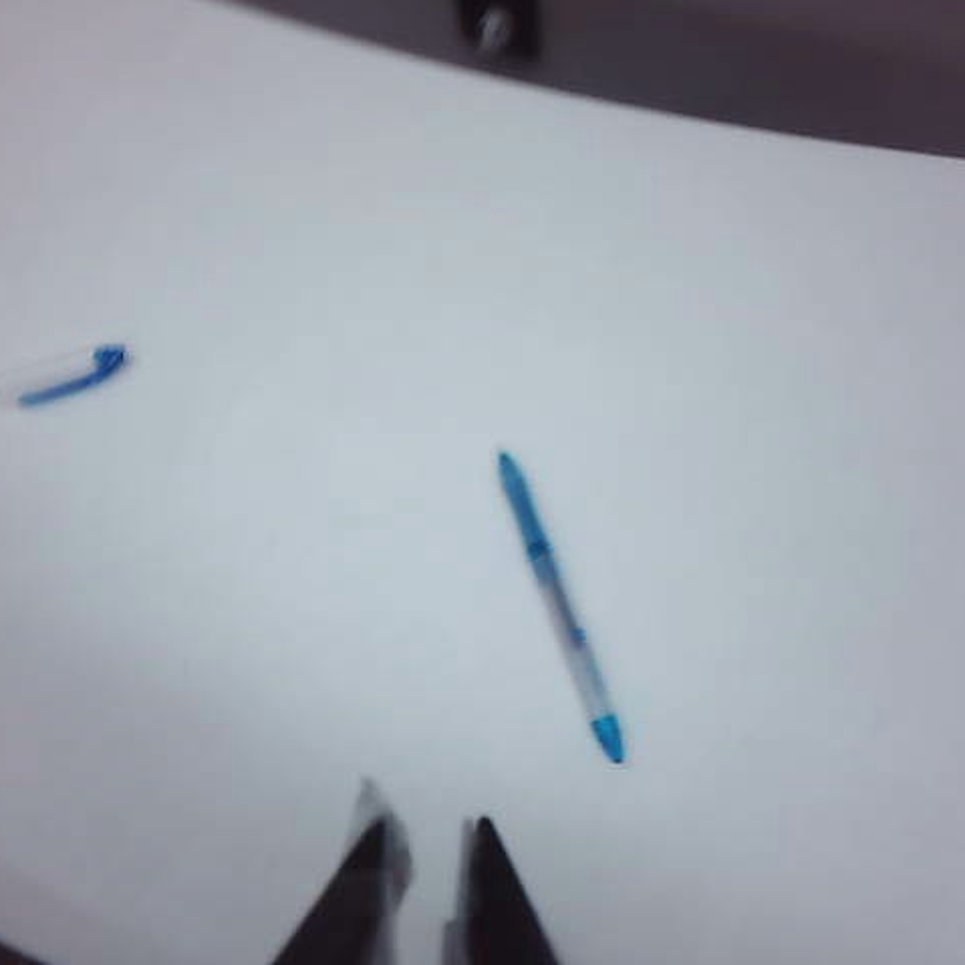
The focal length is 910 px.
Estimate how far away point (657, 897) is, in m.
0.331
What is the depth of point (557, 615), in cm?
37.2
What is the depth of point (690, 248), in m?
0.424
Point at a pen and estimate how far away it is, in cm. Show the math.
Location: (557, 603)
Opposite edges: (503, 451), (620, 764)
Size in the image = sqrt((620 - 503)**2 + (764 - 451)**2) = 334 px
True size ~ 13.7 cm
Depth = focal length * true size / size in the image = 910 * 13.7 / 334 = 37.3 cm
